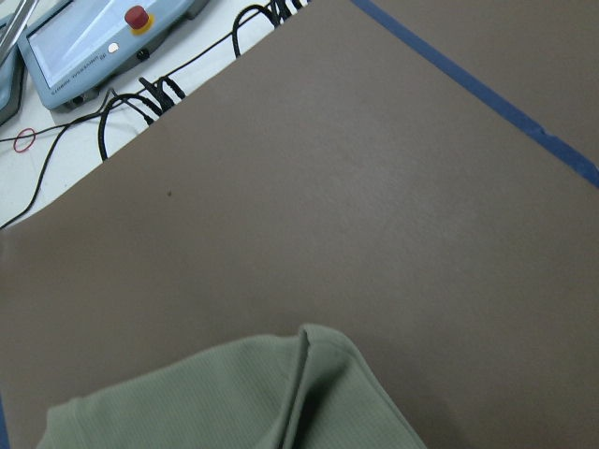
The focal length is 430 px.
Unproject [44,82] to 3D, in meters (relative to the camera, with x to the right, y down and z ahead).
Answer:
(-0.356, -0.195, 0.600)

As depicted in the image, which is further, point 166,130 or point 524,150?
point 166,130

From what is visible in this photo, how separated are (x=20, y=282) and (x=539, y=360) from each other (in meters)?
0.372

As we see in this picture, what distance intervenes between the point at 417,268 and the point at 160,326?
0.172m

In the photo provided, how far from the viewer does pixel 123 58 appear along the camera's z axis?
1.844 feet

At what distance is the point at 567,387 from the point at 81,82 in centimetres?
60.8

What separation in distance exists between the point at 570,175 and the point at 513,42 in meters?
0.106

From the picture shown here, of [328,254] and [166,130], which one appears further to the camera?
[166,130]

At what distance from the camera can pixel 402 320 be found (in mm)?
241

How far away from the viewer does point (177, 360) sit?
0.904 feet

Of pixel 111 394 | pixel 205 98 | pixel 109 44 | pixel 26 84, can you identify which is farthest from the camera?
pixel 26 84

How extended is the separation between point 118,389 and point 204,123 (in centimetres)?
20.8

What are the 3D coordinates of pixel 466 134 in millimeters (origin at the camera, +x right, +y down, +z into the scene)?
(105, -56, 274)

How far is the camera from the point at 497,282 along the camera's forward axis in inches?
9.16

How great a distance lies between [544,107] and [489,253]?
0.332ft

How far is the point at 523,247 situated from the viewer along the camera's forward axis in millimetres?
235

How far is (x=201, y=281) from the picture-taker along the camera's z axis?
0.295 meters

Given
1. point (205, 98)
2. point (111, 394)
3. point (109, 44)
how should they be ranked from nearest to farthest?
point (111, 394)
point (205, 98)
point (109, 44)

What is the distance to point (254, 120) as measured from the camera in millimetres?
339

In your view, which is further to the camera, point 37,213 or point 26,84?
point 26,84

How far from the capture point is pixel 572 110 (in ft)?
0.844

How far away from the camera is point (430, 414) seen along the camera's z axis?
21.8 centimetres

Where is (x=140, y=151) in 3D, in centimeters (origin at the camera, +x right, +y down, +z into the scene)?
(-13.6, -6.1, 36.8)
